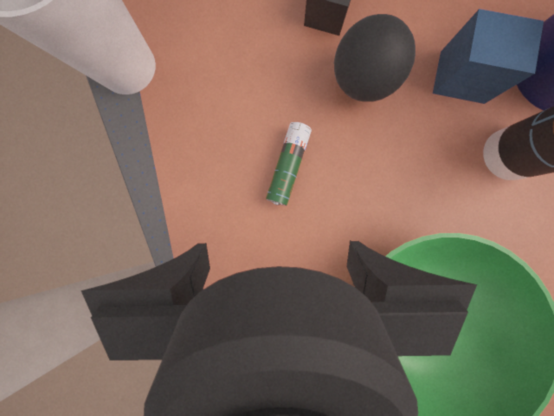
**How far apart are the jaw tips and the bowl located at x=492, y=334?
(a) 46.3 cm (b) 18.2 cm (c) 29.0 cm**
b

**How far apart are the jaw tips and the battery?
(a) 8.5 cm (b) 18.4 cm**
a

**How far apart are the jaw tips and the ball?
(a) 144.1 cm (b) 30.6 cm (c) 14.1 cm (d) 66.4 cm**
c

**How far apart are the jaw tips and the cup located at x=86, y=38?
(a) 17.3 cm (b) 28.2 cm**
a

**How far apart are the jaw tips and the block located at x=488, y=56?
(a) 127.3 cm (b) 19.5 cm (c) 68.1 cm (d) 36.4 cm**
b

